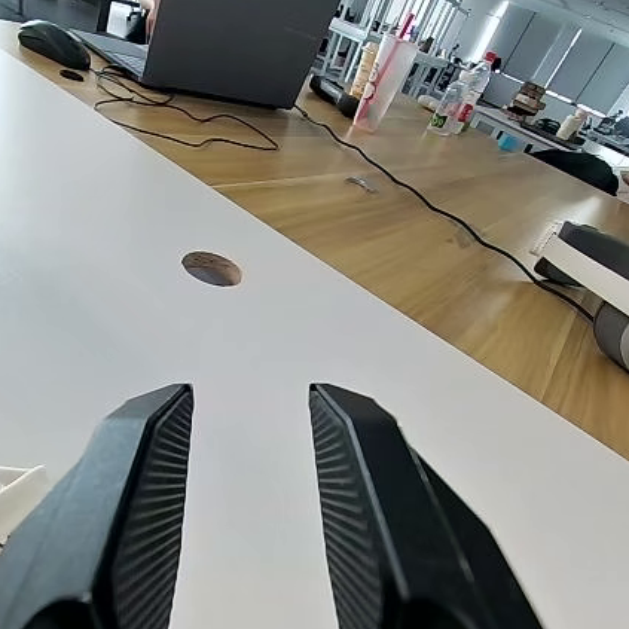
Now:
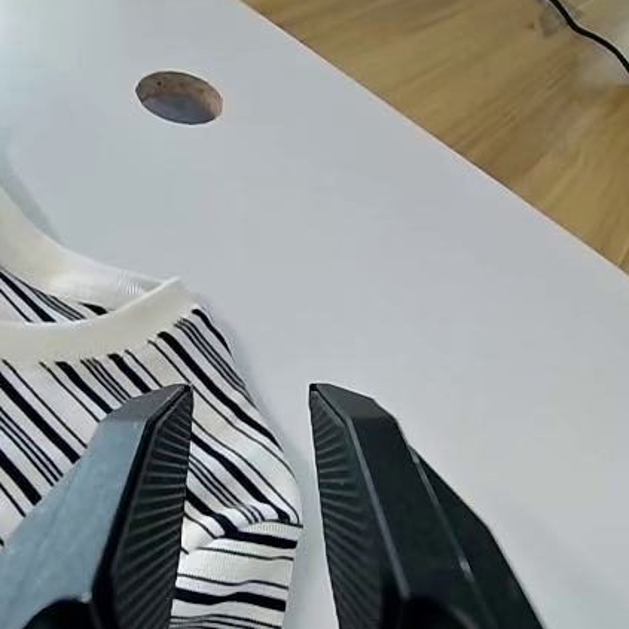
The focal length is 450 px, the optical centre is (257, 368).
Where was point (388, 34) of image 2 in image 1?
[351, 241]
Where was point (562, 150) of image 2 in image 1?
[485, 322]
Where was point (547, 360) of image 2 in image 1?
[500, 464]
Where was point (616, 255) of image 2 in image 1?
[537, 394]
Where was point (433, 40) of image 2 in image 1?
[383, 246]
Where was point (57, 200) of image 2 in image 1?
[126, 328]
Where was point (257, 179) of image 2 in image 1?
[270, 324]
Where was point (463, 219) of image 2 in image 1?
[421, 361]
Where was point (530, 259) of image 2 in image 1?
[474, 392]
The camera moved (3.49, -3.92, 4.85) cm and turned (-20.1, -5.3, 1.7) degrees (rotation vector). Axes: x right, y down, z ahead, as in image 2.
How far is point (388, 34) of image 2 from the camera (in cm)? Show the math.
Match in image 1: (351, 241)
Lens distortion: small
Without the rotation = (351, 241) rotated by (20.1, 5.3, -1.7) degrees = (411, 31)
Disparity in x = 411 - 388 = 23 px
Pixels from centre = 411 - 257 = 154 px
Depth = (focal length × move right - pixels from centre × move ahead) / disparity = (450 × 3.49 - 154 × 4.85) / 23 = (1570.5 - 746.9) / 23 = 823.6 / 23 = 35.8 cm
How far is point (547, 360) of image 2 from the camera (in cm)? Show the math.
Match in image 1: (500, 464)
Lens distortion: small
Without the rotation = (500, 464) rotated by (20.1, 5.3, -1.7) degrees = (555, 297)
Disparity in y = 297 - 360 = -63 px
Pixels from centre = 297 - 368 = -71 px
Depth = (focal length × move down - pixels from centre × move ahead) / disparity = (450 × (-3.92) - (-71) × 4.85) / (-63) = (-1764 - (-344.35)) / (-63) = -1419.65 / (-63) = 22.5 cm
